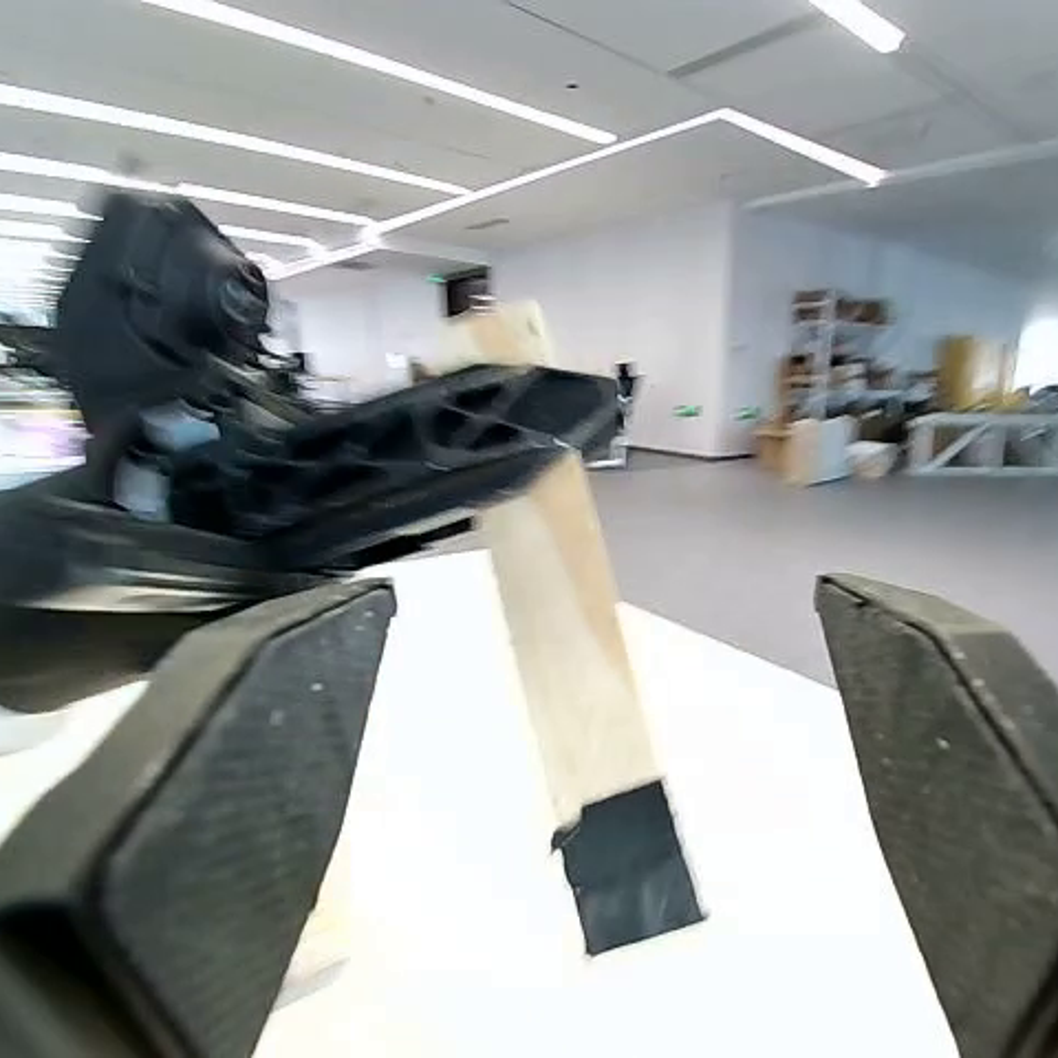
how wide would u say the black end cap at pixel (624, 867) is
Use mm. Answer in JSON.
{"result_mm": 26}
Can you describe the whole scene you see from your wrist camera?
Two dark gripper fingers frame a white tabletop, and a black robotic gripper on the left holds a pale wooden bar with a black end. Behind them is a large room with a grey floor, white walls and long strip lights on the ceiling. Cluttered shelves stand against the wall on the right.
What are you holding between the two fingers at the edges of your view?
Nothing; they are open.
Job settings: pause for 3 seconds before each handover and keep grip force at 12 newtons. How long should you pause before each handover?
I should pause for 3 seconds before each handover.
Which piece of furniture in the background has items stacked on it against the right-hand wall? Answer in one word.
Shelves
